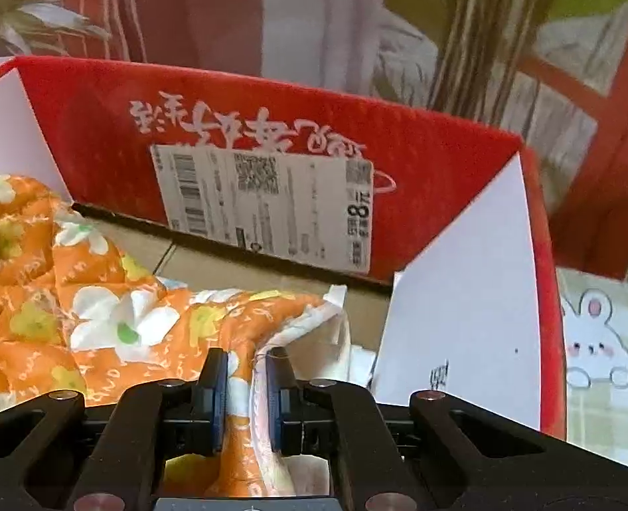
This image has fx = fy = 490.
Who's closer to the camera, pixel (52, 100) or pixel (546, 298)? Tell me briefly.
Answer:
Pixel (546, 298) is closest.
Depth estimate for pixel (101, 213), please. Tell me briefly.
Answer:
The depth is 33 cm.
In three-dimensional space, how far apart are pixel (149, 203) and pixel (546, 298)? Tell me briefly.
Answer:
Looks like 24 cm.
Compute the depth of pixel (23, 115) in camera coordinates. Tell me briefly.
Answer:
It's about 27 cm away.
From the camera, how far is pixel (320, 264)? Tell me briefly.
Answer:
The camera is 30 cm from pixel (320, 264).
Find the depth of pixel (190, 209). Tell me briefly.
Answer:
About 30 cm.
